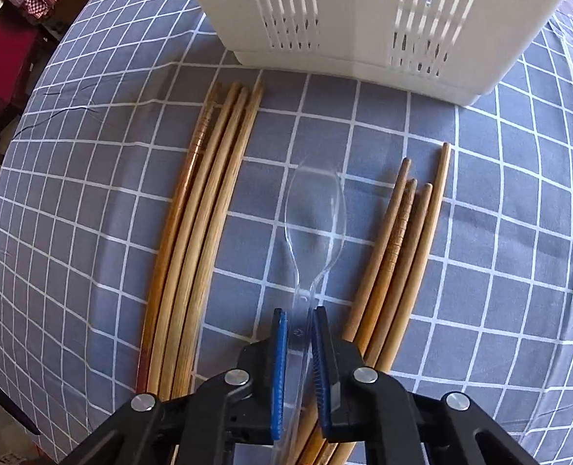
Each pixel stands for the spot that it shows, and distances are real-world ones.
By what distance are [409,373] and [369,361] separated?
0.022m

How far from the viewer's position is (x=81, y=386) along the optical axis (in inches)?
5.73

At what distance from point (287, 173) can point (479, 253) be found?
0.321ft

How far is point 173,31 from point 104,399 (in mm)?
247

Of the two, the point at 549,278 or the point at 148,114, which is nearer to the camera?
the point at 549,278

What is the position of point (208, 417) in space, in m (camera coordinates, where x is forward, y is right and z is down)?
(0.063, -0.020, 0.046)

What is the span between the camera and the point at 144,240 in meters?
0.147

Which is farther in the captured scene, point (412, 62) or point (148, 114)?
point (148, 114)

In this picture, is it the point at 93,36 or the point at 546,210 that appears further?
the point at 93,36

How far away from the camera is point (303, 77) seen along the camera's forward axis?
143mm

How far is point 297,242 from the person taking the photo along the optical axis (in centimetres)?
13.3

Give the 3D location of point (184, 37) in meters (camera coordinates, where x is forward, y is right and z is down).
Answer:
(0.161, -0.068, -0.130)

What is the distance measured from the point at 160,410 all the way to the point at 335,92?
0.494ft

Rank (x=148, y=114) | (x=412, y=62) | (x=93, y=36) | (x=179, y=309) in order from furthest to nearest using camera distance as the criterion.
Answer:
(x=93, y=36), (x=148, y=114), (x=179, y=309), (x=412, y=62)

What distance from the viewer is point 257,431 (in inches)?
2.52

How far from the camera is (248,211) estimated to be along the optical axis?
0.455ft

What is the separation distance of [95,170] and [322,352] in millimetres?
169

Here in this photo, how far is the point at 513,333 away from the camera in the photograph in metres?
0.111

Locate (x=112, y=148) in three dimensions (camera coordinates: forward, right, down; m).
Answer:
(0.159, -0.108, -0.053)

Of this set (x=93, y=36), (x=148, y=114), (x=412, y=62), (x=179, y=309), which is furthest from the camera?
(x=93, y=36)

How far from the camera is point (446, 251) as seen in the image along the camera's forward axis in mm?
122

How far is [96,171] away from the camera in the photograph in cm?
15.9

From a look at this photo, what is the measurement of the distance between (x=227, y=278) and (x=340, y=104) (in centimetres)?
10.0
